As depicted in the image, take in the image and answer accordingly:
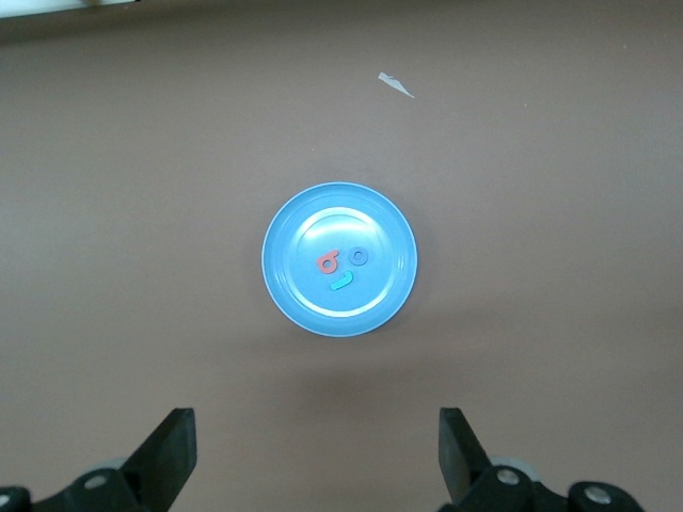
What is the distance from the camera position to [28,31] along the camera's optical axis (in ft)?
1.809

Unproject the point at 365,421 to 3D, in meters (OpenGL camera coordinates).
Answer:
(0.028, -0.217, -0.555)

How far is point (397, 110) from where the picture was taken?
0.537m

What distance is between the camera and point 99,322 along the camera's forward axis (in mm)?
563

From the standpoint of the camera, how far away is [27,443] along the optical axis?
22.61 inches

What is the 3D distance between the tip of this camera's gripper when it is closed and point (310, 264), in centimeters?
38.5

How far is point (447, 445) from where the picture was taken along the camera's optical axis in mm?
138

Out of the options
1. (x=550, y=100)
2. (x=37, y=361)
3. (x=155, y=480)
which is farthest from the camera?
(x=37, y=361)

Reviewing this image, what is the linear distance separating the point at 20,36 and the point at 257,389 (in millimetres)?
571

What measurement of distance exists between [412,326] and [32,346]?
52.4 cm

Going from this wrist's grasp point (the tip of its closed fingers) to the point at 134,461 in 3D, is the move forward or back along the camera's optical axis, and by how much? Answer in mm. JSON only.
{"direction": "back", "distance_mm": 49}

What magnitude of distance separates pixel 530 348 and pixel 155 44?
64.1cm

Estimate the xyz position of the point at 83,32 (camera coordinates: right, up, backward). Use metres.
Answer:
(-0.349, 0.305, -0.548)

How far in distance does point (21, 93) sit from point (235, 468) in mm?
587

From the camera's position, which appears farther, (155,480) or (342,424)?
(342,424)

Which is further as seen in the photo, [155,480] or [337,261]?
[337,261]

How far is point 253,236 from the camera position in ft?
1.805

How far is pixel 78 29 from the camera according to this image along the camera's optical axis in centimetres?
54.9

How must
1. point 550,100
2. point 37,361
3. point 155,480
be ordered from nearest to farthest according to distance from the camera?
point 155,480, point 550,100, point 37,361

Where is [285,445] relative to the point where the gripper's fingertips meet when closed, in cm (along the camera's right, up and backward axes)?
(-7.1, -18.9, -39.7)

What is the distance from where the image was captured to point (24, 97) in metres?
0.555

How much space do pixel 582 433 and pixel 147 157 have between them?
688mm

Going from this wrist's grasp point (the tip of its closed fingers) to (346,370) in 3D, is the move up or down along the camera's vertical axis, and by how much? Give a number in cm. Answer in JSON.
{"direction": "down", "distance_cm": 8.5}

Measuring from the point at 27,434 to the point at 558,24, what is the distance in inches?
35.58

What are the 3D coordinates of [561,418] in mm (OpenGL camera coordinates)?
(289, -210, -546)

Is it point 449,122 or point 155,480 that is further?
point 449,122

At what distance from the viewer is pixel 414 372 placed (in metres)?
0.550
